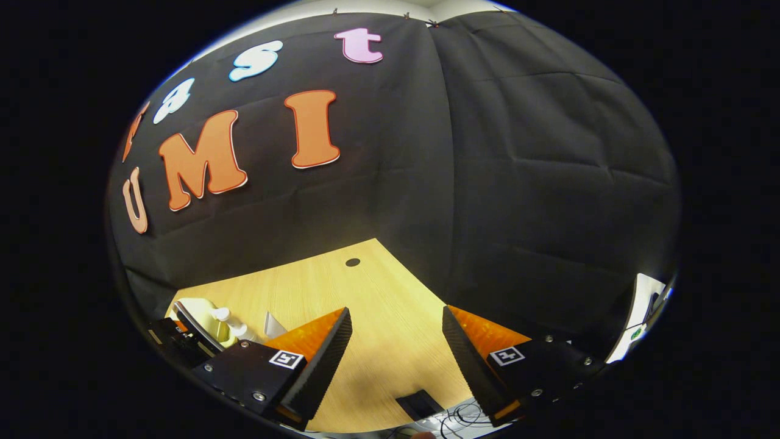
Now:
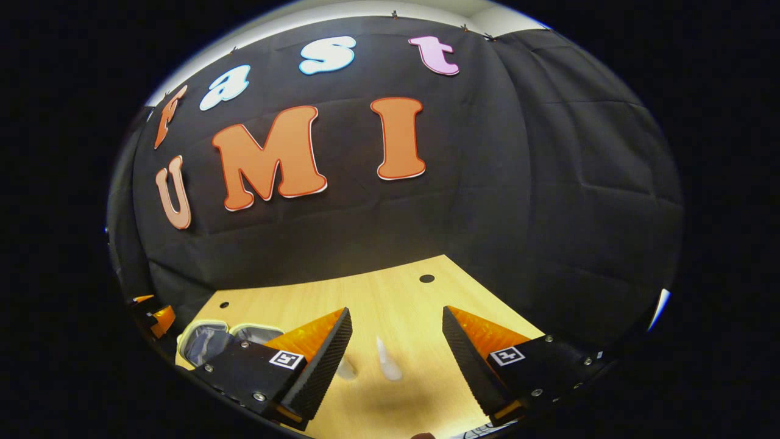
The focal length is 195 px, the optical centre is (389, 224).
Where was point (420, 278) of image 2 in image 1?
[347, 262]
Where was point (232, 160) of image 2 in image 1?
[172, 166]
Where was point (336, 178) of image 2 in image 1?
[256, 172]
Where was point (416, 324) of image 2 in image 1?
[334, 306]
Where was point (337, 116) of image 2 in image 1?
[256, 116]
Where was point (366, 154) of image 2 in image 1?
[282, 147]
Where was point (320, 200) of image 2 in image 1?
[246, 193]
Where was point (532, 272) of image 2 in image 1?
[470, 252]
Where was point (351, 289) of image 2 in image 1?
[285, 278]
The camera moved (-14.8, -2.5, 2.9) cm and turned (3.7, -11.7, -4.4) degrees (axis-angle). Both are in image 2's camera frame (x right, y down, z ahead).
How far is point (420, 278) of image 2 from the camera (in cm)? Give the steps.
Match in image 1: (347, 262)
Lens distortion: too large to triangulate
Depth by eye ≈ 70.5 cm
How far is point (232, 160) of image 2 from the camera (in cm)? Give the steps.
Match in image 1: (172, 166)
Lens distortion: too large to triangulate
Depth by eye ≈ 44.2 cm
